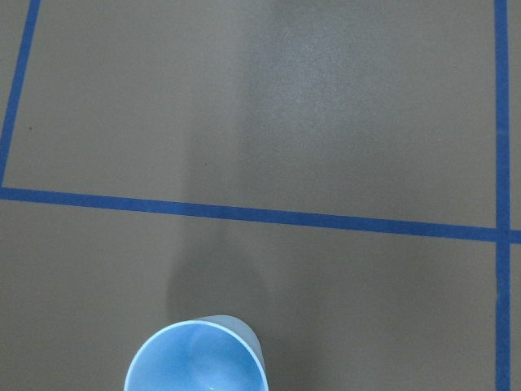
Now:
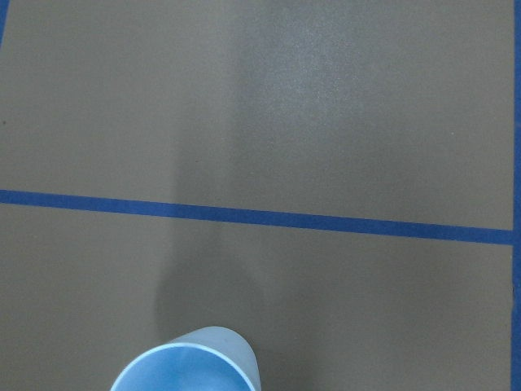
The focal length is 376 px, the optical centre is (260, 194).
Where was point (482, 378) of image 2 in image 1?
[468, 364]
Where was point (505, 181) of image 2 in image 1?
[488, 183]
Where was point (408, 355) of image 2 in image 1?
[400, 343]
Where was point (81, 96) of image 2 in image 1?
[101, 105]
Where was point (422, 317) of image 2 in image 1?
[412, 307]
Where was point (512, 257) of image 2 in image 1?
[495, 252]
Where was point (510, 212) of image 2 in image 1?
[493, 211]
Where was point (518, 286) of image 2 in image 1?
[501, 279]
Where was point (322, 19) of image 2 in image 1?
[321, 36]
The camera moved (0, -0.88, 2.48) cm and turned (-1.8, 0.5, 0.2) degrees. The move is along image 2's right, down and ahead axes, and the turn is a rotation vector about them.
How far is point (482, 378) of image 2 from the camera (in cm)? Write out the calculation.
In image 1: (468, 364)
Lens distortion: small
Without the rotation = (468, 364) rotated by (1.8, -0.5, -0.2) degrees = (462, 349)
Parallax in y = 349 - 378 = -29 px
Pixels from centre = 349 - 194 = 155 px
Depth = (focal length * move down - pixels from centre * move ahead) / parallax = (376 * (-0.88) - 155 * 2.48) / (-29) = (-330.88 - 384.4) / (-29) = -715.28 / (-29) = 24.7 cm
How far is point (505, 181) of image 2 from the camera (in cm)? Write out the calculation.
In image 1: (488, 183)
Lens distortion: small
Without the rotation = (488, 183) rotated by (1.8, -0.5, -0.2) degrees = (484, 170)
Parallax in x = 484 - 505 = -21 px
Pixels from centre = 484 - 260 = 224 px
Depth = (focal length * move right - pixels from centre * move ahead) / parallax = (376 * 0 - 224 * 2.48) / (-21) = (0 - 555.52) / (-21) = -555.52 / (-21) = 26.5 cm
